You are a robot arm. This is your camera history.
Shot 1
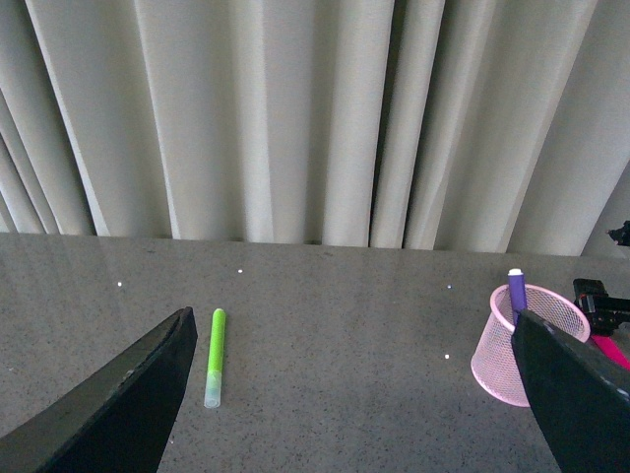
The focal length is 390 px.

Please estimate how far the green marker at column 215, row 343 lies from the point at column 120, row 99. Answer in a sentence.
From the green marker at column 215, row 343 to the point at column 120, row 99 it is 0.381 m.
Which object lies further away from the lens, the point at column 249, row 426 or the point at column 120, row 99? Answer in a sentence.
Out of the point at column 249, row 426 and the point at column 120, row 99, the one further from the camera is the point at column 120, row 99.
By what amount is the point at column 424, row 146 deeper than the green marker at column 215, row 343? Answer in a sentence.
Along the depth axis, the point at column 424, row 146 lies beyond the green marker at column 215, row 343 by 0.140 m.
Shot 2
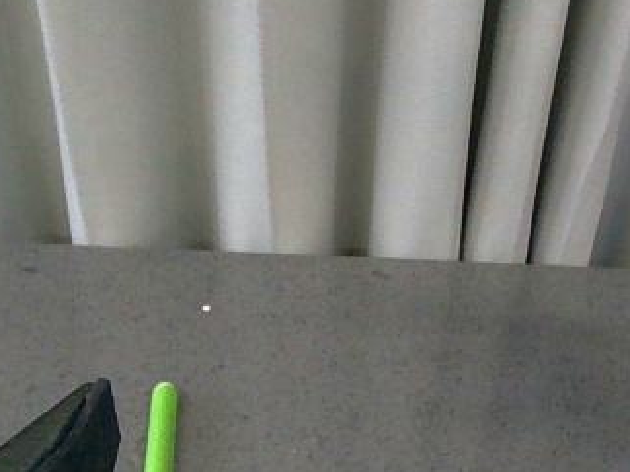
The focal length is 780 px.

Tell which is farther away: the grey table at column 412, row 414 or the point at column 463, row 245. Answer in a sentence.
Of the grey table at column 412, row 414 and the point at column 463, row 245, the camera is farther from the point at column 463, row 245.
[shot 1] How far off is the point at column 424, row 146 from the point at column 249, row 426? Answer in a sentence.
Measured point to point, the point at column 249, row 426 and the point at column 424, row 146 are 0.446 m apart.
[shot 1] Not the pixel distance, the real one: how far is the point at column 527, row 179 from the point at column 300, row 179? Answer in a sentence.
The Euclidean distance from the point at column 527, row 179 to the point at column 300, row 179 measures 0.350 m.
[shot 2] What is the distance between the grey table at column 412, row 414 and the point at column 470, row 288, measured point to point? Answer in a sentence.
The 3D distance between the grey table at column 412, row 414 and the point at column 470, row 288 comes to 0.162 m.
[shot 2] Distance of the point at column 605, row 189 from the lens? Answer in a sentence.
The depth at the point at column 605, row 189 is 0.644 m.
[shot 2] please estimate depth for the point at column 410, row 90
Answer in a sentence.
The camera's distance to the point at column 410, row 90 comes out to 0.585 m.
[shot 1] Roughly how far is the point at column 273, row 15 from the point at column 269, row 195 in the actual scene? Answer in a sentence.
The vector from the point at column 273, row 15 to the point at column 269, row 195 has a length of 0.247 m.
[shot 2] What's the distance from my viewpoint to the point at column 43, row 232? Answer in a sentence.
The point at column 43, row 232 sits 0.721 m from the camera.
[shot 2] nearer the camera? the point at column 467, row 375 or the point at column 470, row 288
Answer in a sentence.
Of the point at column 467, row 375 and the point at column 470, row 288, the lower depth value goes to the point at column 467, row 375.
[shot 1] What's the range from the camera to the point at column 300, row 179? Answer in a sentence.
The distance from the camera to the point at column 300, row 179 is 0.621 m.
